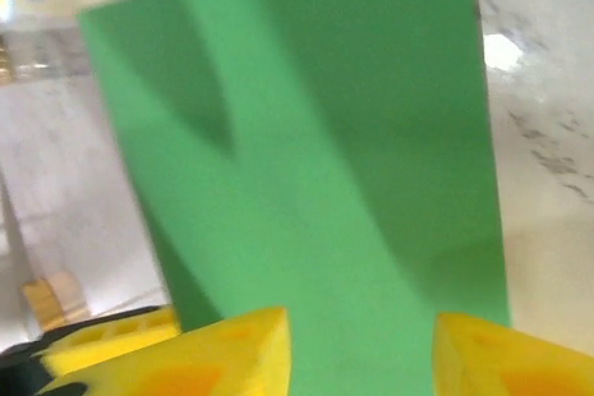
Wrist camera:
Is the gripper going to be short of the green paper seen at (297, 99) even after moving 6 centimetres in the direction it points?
No
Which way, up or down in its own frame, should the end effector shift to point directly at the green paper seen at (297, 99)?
You'd move up.
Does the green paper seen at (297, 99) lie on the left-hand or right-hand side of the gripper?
Left, judging by the image.
